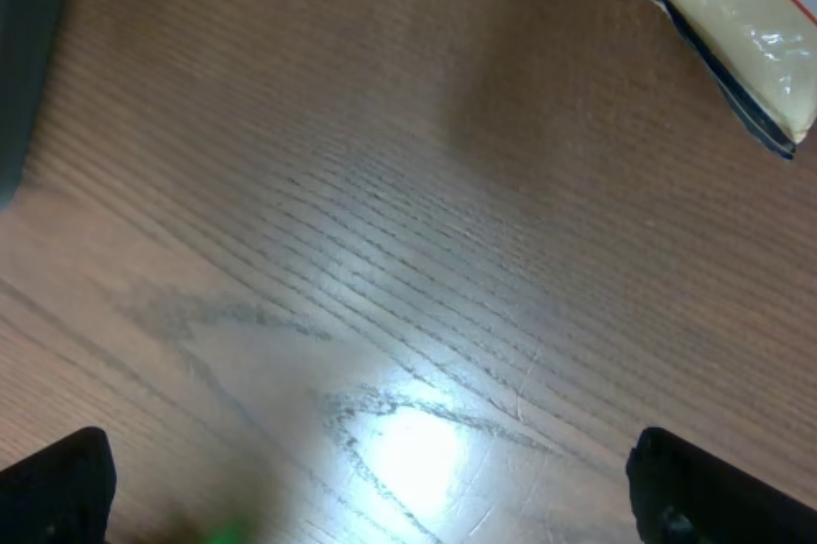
[request] Left/right offset of the snack bag at x=783, y=32 with respect to the end effector in meters? Format: JSON Positive means right.
[reply] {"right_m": 0.104}
[request] How far is the snack bag at x=783, y=32 in front of your fingers, counting only the gripper's forward direction in meters? Format: JSON
[reply] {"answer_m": 0.072}
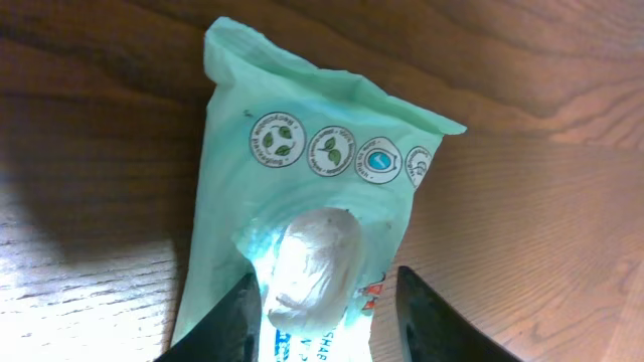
[request] How far is the packet in front of your fingers, counting only the gripper's forward direction in meters? Format: JSON
[reply] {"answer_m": 0.013}
